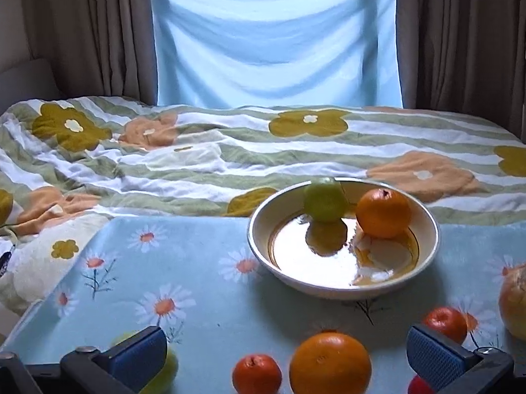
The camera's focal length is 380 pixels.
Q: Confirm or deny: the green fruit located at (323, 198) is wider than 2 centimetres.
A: Yep.
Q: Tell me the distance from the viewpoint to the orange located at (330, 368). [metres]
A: 0.241
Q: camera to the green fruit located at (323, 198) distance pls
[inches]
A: 16.3
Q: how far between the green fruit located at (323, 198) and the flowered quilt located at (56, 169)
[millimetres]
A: 1009
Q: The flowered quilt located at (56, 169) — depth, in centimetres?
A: 102.5
